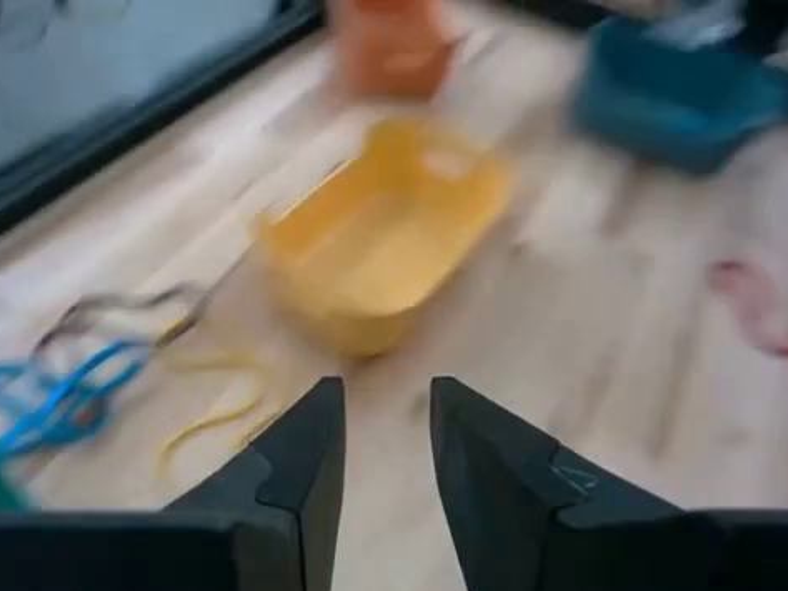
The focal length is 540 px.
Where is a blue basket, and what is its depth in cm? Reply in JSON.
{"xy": [677, 102], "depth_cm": 48.7}
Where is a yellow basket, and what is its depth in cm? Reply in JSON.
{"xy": [362, 250], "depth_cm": 35.9}
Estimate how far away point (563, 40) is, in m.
0.568
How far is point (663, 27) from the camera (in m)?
0.556
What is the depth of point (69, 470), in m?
0.261
